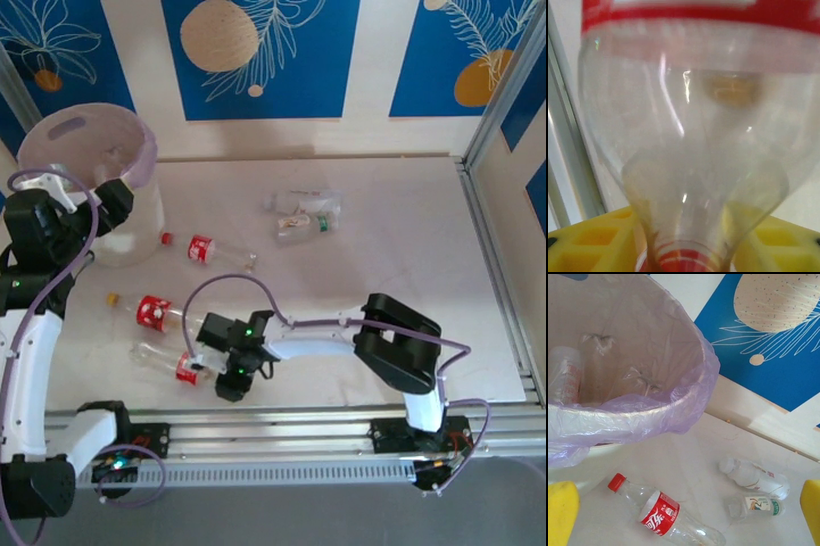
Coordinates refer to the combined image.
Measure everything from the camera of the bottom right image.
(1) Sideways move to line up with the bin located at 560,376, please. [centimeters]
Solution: 19.2 centimeters to the left
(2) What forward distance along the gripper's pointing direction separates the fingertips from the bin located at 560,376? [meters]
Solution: 0.253 meters
